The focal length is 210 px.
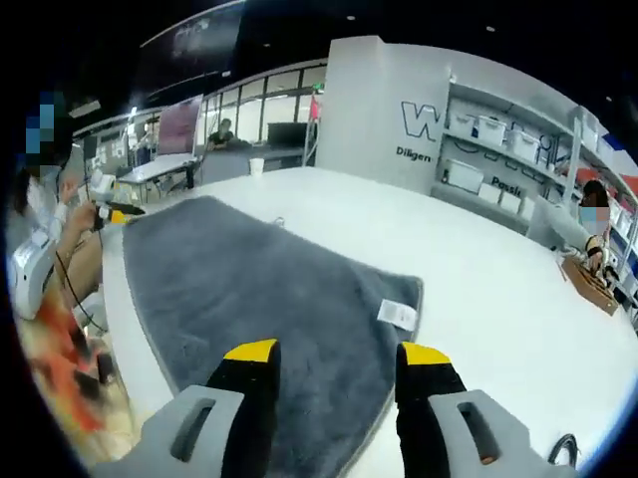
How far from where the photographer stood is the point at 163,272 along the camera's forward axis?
27.4 centimetres

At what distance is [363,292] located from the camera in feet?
0.984

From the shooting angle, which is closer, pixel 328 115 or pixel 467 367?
pixel 467 367

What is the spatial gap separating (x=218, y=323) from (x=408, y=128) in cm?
283.6

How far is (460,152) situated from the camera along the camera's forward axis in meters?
2.007

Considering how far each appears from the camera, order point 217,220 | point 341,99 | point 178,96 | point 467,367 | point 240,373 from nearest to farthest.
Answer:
point 240,373, point 467,367, point 217,220, point 341,99, point 178,96

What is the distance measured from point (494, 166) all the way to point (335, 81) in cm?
243.2

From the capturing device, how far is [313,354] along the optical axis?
202mm

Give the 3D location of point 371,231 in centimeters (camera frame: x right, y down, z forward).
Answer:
(10.2, -3.6, 50.2)

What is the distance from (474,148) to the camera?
1.890 metres

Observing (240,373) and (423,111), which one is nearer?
(240,373)

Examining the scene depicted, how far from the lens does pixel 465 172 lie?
1.783m

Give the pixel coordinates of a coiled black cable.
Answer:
[563, 448]

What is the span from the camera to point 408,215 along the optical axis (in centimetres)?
65.7

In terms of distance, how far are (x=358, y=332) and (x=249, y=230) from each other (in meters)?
0.320

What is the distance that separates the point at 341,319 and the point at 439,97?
2.859 meters

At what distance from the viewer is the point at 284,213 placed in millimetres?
545

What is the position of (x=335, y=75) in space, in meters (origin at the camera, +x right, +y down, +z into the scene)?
(0.089, -2.472, 2.295)
